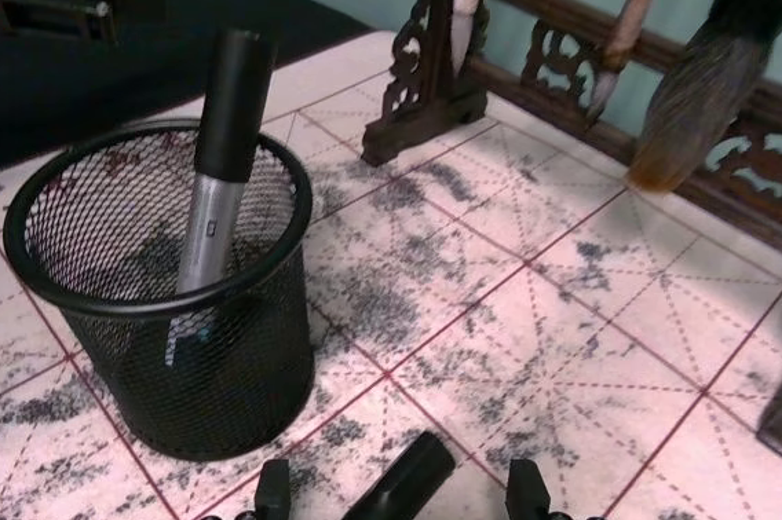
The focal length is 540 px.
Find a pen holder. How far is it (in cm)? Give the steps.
Position in the image: (94, 226)
Opposite edges: (99, 137), (298, 411)
Size in pixels = sqrt((298 - 99)^2 + (411 - 137)^2) = 339 px
True size ≈ 12.5 cm
Distance = focal length * true size / size in pixels = 540 * 12.5 / 339 = 19.9 cm
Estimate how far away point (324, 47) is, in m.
0.43
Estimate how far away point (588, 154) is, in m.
0.35
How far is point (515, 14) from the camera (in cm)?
36.7
